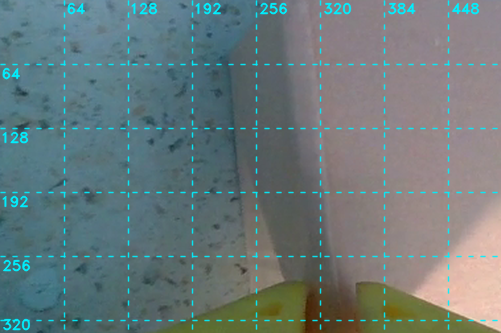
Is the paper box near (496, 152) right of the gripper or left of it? right
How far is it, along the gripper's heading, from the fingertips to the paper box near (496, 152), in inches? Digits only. 1.3
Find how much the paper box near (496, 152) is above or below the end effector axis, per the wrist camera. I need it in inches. 0.6 up
